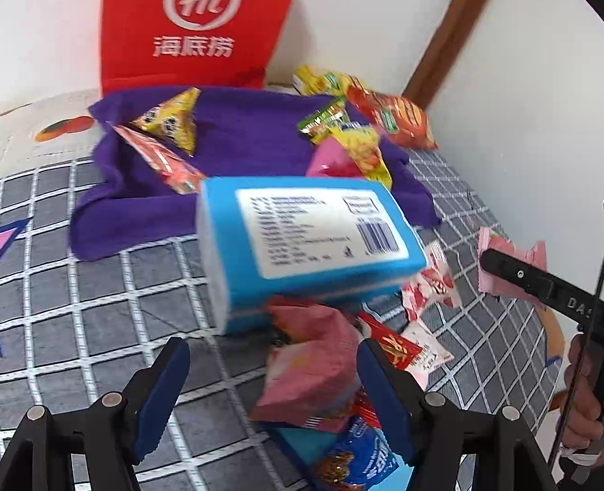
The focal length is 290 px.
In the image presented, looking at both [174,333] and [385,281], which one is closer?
[174,333]

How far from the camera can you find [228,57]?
0.977 ft

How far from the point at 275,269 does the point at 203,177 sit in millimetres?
124

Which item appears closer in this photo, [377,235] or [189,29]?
[377,235]

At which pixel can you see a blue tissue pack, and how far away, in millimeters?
(310, 242), 170 millimeters

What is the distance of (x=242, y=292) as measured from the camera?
14.0cm

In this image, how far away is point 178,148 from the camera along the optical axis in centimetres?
25.6

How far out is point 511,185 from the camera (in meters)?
0.525

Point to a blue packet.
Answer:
[352,465]

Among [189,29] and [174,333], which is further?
[189,29]

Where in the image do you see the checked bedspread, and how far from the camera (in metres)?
(93, 316), 0.145 metres

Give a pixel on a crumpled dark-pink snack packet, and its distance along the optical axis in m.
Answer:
(306, 373), 0.131 m

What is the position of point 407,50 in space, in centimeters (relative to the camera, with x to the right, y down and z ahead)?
(26.7, -47.6, 54.2)

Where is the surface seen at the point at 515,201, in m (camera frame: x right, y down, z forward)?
(0.502, -0.112, 0.527)

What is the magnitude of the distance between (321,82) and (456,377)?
458 millimetres

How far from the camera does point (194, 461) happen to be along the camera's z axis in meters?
0.117

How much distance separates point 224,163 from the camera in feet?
0.887

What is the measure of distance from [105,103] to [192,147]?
127 mm

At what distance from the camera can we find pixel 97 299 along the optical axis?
15.3 cm

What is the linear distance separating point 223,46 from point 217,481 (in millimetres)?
417

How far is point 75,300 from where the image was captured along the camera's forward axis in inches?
5.70
